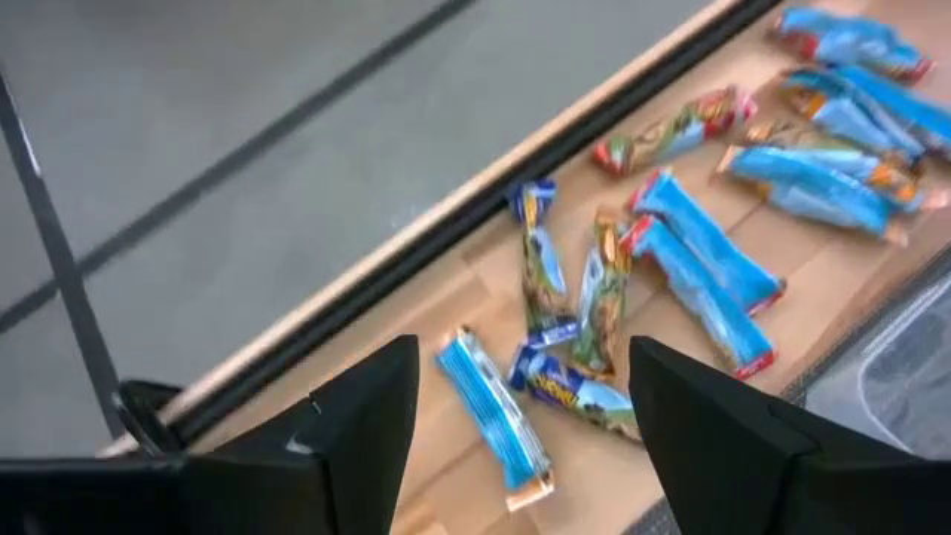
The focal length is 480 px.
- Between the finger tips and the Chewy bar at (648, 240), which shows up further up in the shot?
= the Chewy bar at (648, 240)
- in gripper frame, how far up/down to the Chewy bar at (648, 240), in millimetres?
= down 43
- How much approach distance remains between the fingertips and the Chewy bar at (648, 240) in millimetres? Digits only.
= 242
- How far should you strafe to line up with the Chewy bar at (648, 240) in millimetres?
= right 112
